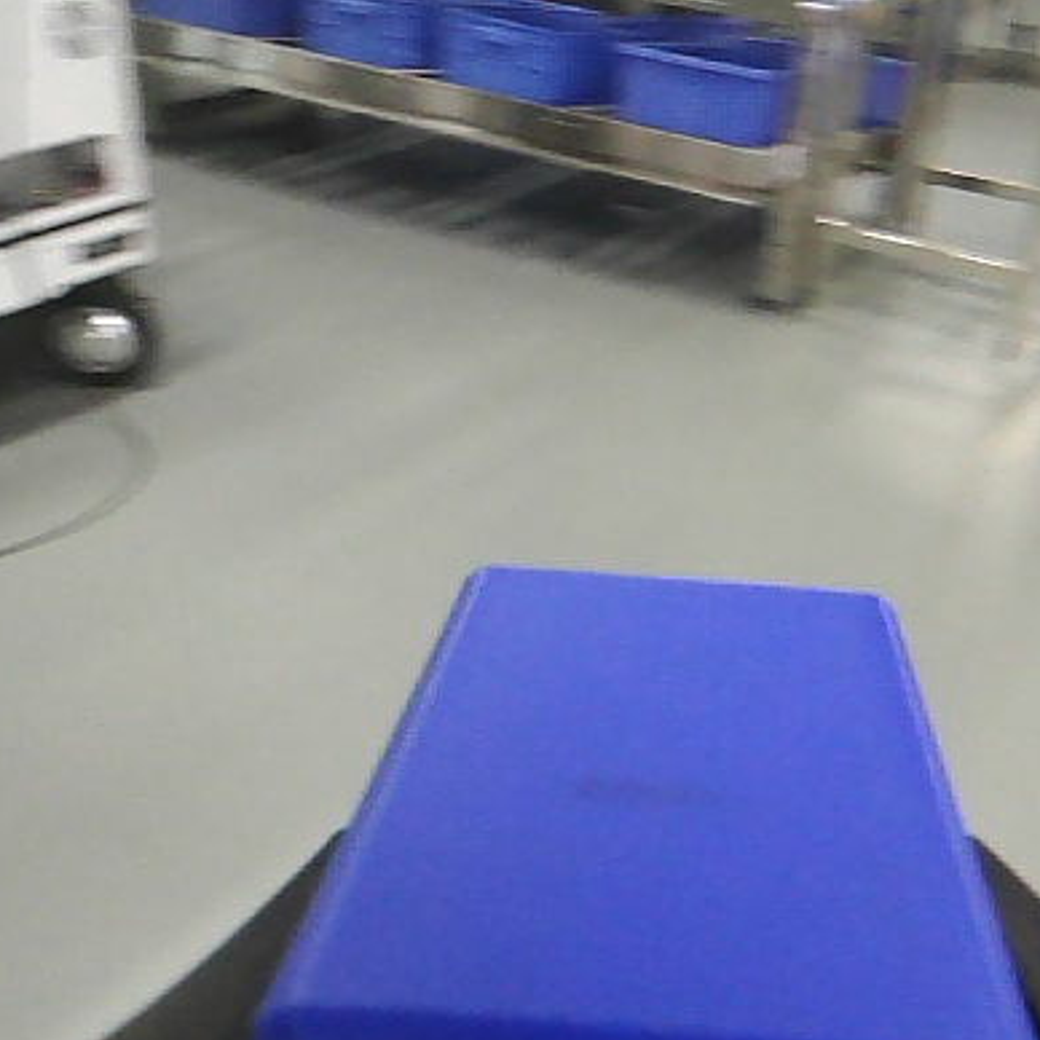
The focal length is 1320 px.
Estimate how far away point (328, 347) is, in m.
2.645
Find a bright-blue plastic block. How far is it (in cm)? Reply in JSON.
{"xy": [647, 1001], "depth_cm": 8.0}
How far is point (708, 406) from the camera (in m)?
2.539
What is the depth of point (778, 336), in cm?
284.6
